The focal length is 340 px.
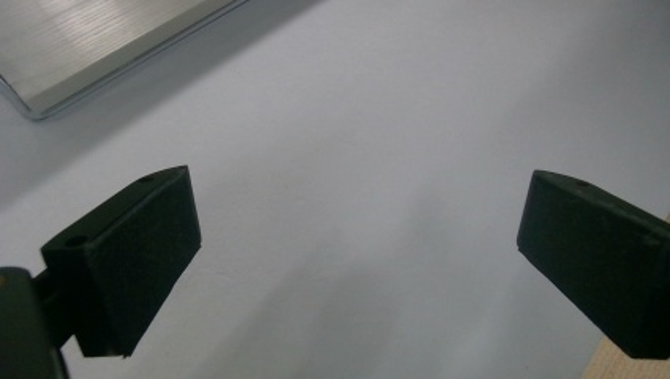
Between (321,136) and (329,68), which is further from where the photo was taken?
(329,68)

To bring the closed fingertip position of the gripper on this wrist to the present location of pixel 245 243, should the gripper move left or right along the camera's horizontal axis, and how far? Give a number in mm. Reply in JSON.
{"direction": "left", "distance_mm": 48}

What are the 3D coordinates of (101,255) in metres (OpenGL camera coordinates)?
(-0.042, -0.012, -0.061)

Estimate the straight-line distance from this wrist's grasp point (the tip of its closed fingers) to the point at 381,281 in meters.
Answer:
0.04

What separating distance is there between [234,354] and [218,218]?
2.27 inches

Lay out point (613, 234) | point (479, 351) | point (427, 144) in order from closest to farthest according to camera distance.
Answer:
point (613, 234), point (479, 351), point (427, 144)

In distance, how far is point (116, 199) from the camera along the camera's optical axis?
0.241ft

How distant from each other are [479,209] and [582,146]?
0.07 m

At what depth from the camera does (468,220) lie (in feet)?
0.49

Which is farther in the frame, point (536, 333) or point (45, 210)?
point (45, 210)

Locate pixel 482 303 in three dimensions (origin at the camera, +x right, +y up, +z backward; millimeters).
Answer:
(56, -43, -130)

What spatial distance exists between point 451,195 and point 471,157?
25 millimetres

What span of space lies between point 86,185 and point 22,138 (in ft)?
0.19

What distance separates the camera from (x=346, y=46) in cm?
21.4

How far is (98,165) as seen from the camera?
0.565 feet

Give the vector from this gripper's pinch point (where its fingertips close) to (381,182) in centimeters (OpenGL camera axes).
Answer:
(1.2, 0.5, -4.9)

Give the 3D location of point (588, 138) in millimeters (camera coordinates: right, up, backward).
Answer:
(126, 26, -169)

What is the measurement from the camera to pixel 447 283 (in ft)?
0.44

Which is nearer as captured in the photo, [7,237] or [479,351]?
[479,351]

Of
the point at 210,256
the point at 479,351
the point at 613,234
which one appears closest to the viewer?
the point at 613,234

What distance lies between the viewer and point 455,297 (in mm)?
131

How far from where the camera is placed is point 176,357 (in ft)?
0.41

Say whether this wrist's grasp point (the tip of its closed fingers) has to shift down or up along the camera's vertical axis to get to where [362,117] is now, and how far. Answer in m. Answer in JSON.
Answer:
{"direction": "up", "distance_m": 0.040}

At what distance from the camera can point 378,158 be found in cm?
16.7

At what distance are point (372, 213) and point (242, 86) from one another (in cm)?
11.0

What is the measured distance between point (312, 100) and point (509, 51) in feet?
0.41

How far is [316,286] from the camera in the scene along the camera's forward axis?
136 millimetres
